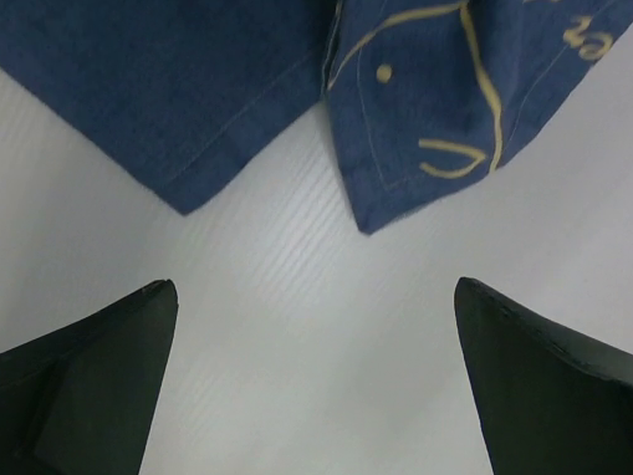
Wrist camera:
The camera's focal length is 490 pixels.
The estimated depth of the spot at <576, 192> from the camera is 28.5 cm.
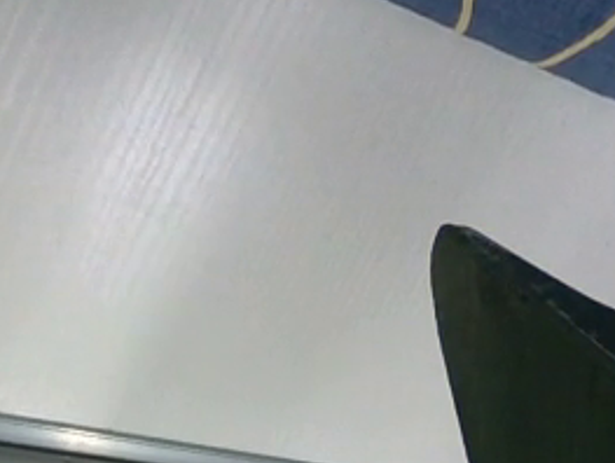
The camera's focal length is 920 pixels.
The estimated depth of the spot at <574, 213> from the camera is 37.4 cm.
